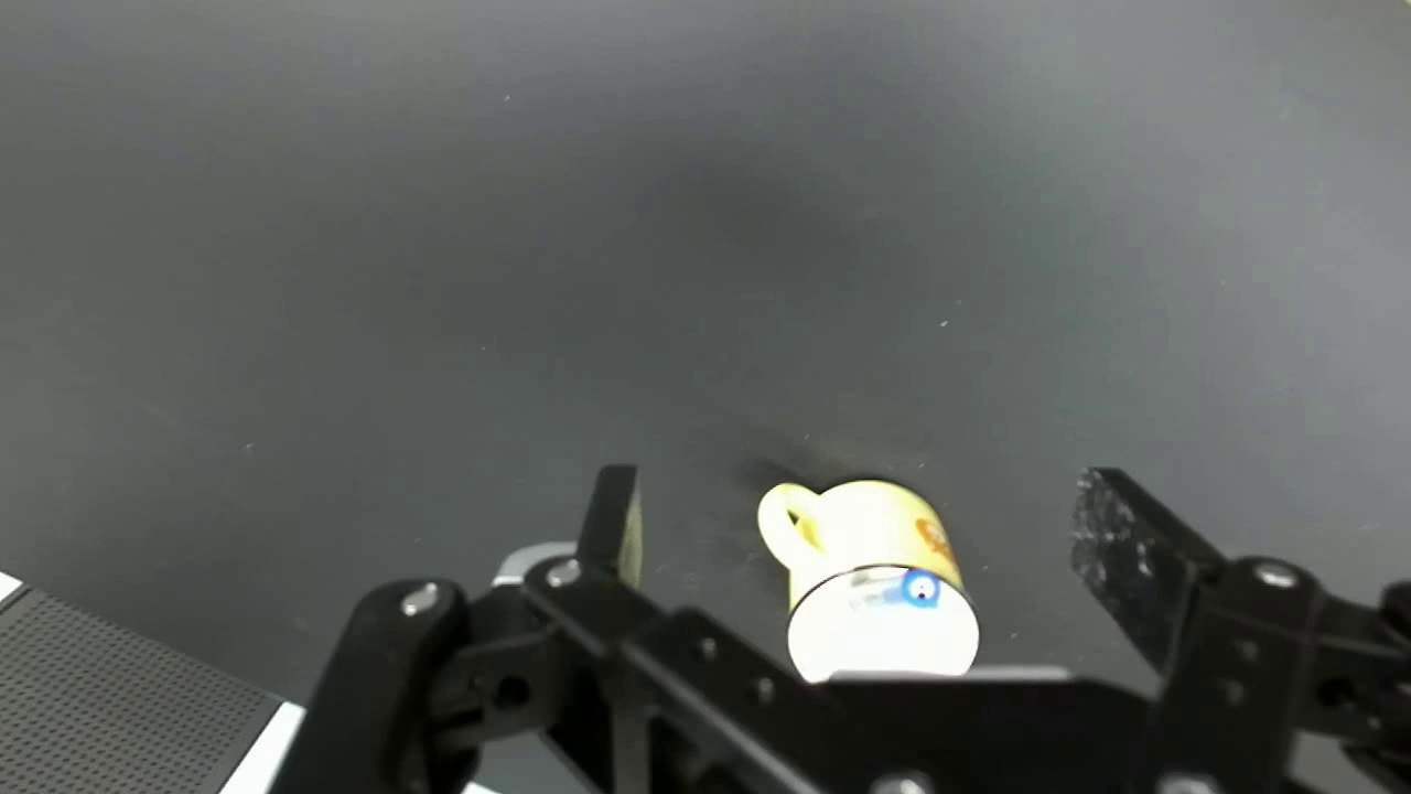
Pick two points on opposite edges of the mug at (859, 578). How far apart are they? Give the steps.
True size ≈ 9.0 cm
Endpoints: (788, 583), (960, 573)
Size in the image = √((960 − 788)² + (583 − 573)²) = 172 px
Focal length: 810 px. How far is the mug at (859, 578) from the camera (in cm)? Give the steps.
Distance from the camera = focal length × true size ÷ size in the image = 810 × 9.0 ÷ 172 = 42.4 cm
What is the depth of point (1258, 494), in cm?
44.7
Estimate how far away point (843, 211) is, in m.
0.394
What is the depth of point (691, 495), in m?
0.479
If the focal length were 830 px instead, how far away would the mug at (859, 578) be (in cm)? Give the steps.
Distance from the camera = focal length × true size ÷ size in the image = 830 × 9.0 ÷ 172 = 43.4 cm
